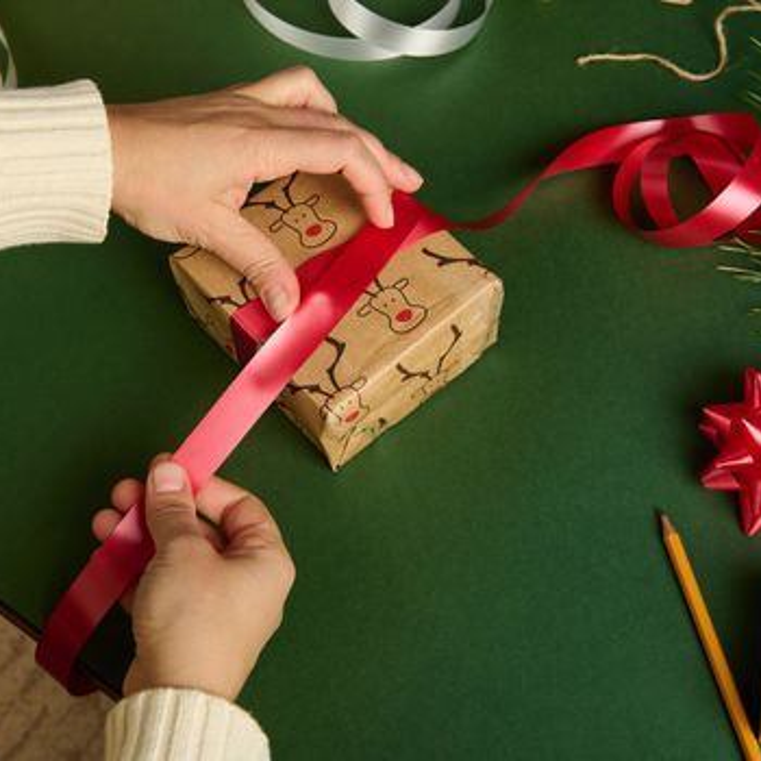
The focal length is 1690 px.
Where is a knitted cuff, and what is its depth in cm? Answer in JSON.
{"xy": [48, 164], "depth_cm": 77.3}
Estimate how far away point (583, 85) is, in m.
0.915
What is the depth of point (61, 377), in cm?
84.8
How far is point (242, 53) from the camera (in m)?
0.943
